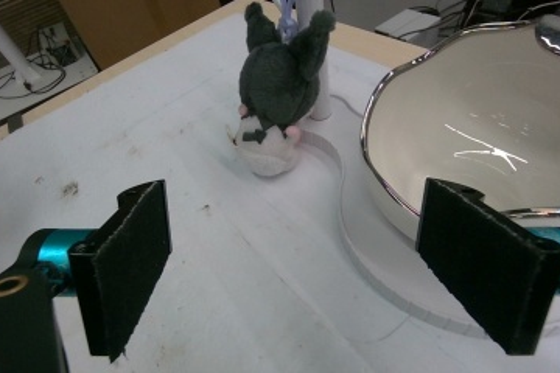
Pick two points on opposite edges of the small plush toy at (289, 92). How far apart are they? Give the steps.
Real span ≈ 5.8 cm
Endpoints: (239, 87), (317, 95)
Span in pixels = sqrt((317 - 239)^2 + (95 - 87)^2) = 78 px
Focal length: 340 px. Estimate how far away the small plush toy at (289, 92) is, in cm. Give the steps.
Distance from the camera = focal length * real span / span in pixels = 340 * 5.8 / 78 = 25.3 cm
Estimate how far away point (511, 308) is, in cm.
6.9
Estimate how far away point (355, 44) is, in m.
0.42
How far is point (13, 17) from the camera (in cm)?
195.7
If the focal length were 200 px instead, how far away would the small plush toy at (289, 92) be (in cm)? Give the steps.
Distance from the camera = focal length * real span / span in pixels = 200 * 5.8 / 78 = 14.9 cm
